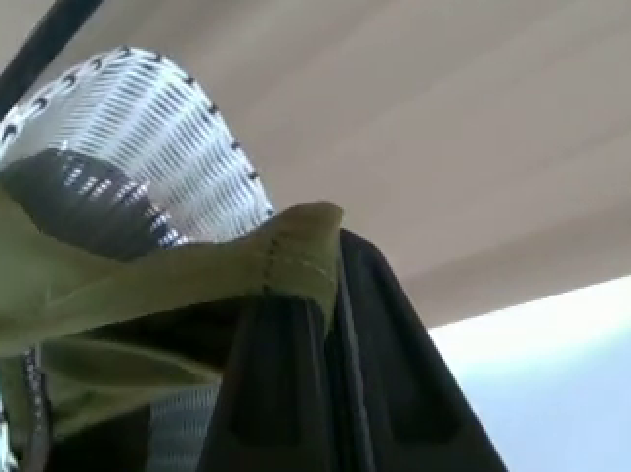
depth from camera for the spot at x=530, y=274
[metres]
0.890 metres
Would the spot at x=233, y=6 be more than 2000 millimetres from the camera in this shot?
No
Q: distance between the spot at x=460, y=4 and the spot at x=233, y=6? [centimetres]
22.9 centimetres
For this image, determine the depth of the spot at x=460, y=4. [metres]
0.638 metres
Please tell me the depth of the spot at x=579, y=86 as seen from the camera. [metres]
0.708 metres
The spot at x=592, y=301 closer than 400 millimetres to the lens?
No
